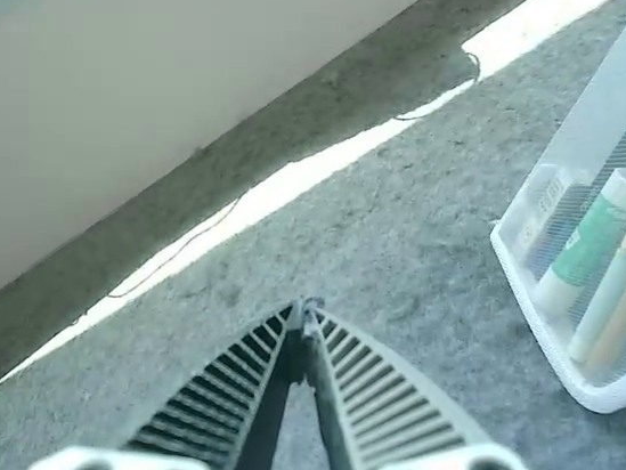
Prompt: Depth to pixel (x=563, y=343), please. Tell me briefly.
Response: 25.7 cm.

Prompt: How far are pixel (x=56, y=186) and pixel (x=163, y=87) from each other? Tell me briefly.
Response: roughly 15.2 cm

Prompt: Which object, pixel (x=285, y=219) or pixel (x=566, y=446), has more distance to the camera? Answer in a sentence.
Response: My answer is pixel (x=285, y=219).

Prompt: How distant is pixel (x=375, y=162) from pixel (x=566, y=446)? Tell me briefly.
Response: ~25.3 cm

